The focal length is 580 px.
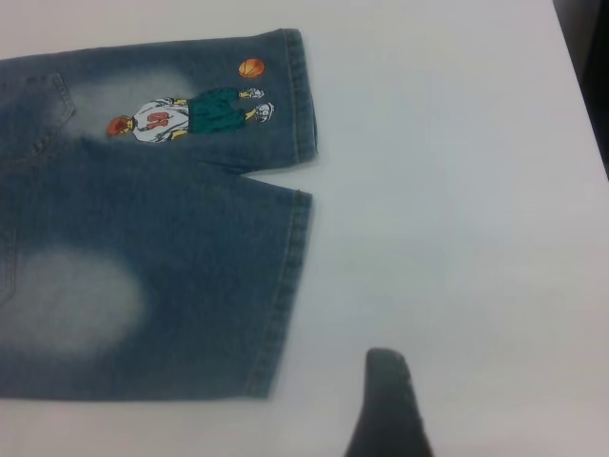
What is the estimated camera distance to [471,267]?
0.45 meters

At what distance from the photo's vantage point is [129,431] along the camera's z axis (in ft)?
1.37

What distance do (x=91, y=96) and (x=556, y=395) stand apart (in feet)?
1.73

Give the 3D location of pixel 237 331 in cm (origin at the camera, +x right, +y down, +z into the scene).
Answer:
(-4.8, 7.5, 44.5)

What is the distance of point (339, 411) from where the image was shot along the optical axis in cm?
40.2

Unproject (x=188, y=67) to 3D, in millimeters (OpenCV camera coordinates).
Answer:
(-120, -181, 633)

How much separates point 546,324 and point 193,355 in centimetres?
26.0

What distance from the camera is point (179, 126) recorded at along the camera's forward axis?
582 millimetres

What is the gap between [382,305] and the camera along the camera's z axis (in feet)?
1.45

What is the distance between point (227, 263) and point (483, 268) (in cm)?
20.5

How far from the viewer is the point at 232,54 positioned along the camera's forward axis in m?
0.64

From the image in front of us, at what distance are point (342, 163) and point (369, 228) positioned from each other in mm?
76

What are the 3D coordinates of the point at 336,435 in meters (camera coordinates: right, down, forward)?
(0.025, 0.137, 0.393)

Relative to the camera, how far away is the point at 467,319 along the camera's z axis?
1.407 feet

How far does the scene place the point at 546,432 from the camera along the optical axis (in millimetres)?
380

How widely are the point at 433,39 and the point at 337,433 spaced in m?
0.41

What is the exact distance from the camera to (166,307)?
18.49 inches

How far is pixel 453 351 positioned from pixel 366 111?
25.2cm
